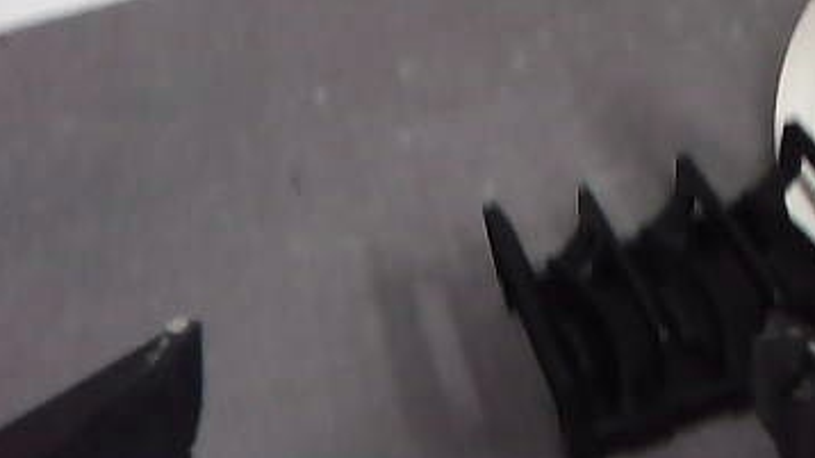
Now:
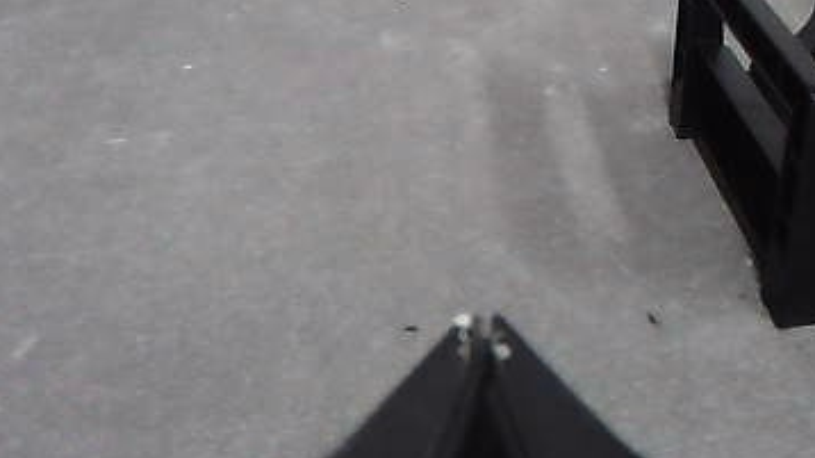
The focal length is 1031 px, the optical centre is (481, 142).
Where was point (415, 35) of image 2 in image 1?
[314, 233]
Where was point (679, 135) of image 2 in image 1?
[508, 310]
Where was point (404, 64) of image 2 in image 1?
[311, 269]
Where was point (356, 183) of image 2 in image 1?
[299, 401]
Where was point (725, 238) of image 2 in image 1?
[541, 403]
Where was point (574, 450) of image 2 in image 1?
on the gripper
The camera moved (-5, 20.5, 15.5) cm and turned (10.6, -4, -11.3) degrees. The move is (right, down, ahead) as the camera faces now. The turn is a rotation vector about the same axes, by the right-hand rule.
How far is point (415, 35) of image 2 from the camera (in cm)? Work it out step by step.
Match in image 1: (314, 233)
Lens distortion: small
With the camera's turn undone = (314, 233) rotated by (-10.6, 4, 11.3) degrees = (349, 399)
Disparity in y = 399 - 35 = 364 px
Pixels from centre = 399 - 142 = 257 px
Depth = (focal length * move down - pixels from centre * move ahead) / disparity = (1031 * 20.5 - 257 * 15.5) / 364 = (21135.5 - 3983.5) / 364 = 17152 / 364 = 47.1 cm
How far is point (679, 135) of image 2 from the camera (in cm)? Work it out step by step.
Match in image 1: (508, 310)
Lens distortion: small
With the camera's turn undone = (508, 310) rotated by (-10.6, 4, 11.3) degrees = (528, 524)
Disparity in y = 524 - 135 = 389 px
Pixels from centre = 524 - 142 = 382 px
Depth = (focal length * move down - pixels from centre * move ahead) / disparity = (1031 * 20.5 - 382 * 15.5) / 389 = (21135.5 - 5921) / 389 = 15214.5 / 389 = 39.1 cm
